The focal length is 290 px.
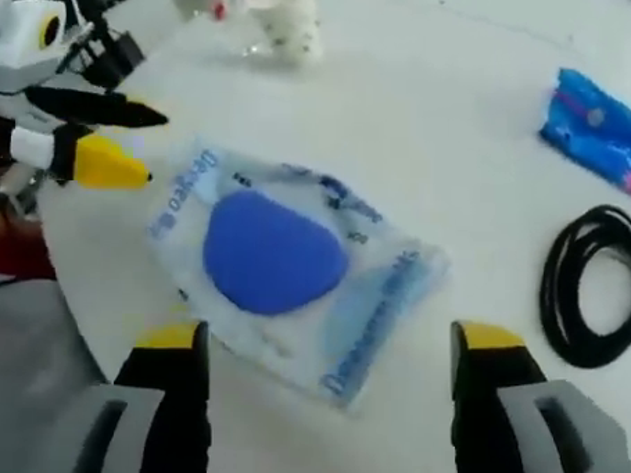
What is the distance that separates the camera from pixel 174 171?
26.6 cm

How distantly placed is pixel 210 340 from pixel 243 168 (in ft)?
0.442

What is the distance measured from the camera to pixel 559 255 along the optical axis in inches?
5.57

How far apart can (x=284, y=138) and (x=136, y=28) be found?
194.1 centimetres

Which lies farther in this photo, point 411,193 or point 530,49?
point 530,49

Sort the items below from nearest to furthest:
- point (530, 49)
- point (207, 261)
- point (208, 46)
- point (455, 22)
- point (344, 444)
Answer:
1. point (344, 444)
2. point (207, 261)
3. point (530, 49)
4. point (455, 22)
5. point (208, 46)

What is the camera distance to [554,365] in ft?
0.399

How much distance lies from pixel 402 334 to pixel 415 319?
1.1cm

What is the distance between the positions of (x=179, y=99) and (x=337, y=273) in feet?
1.039

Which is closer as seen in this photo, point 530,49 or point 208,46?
point 530,49

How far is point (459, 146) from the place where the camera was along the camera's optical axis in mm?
197

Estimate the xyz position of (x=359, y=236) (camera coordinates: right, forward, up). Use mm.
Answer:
(28, 183, 0)

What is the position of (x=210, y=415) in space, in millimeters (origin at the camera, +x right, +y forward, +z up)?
(-71, 164, -124)

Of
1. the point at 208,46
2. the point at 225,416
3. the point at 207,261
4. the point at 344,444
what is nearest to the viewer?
the point at 344,444

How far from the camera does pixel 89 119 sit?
0.594 ft

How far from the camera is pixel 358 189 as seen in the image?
0.673 feet

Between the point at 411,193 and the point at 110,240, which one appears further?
the point at 110,240

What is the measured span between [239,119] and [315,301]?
0.198 meters

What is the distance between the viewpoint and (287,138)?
9.58 inches

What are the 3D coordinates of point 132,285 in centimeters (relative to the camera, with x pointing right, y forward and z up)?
(-16.1, 22.3, -4.8)

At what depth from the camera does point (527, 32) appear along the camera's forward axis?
231 mm

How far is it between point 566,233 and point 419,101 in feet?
0.534

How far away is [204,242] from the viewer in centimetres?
20.8
